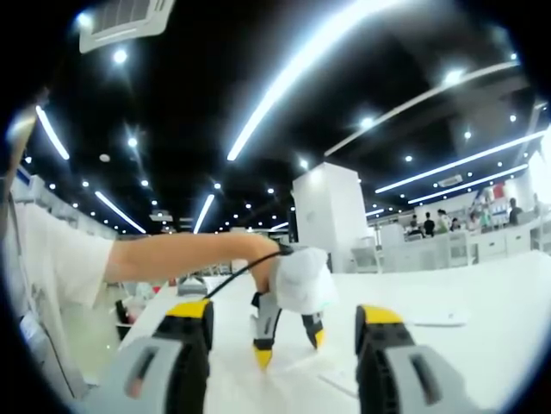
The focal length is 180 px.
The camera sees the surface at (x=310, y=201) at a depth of 3.530 m.
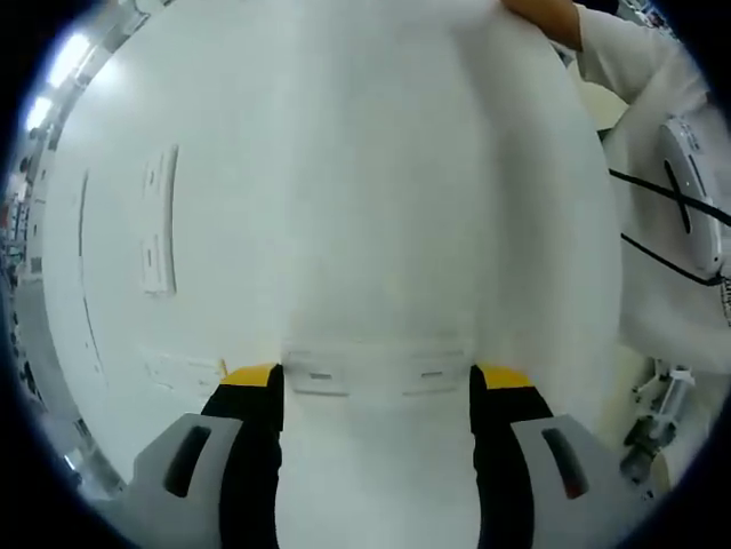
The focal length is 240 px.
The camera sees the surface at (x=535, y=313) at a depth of 0.123 m.
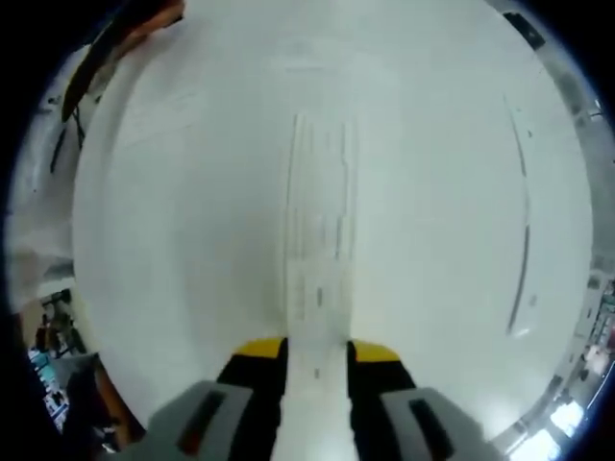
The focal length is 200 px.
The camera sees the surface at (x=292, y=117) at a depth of 0.111 m.
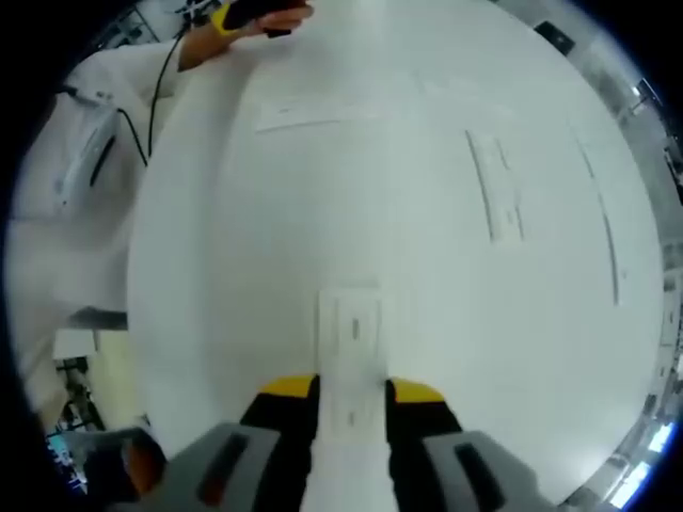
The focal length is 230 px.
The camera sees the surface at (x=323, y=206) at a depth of 0.140 m.
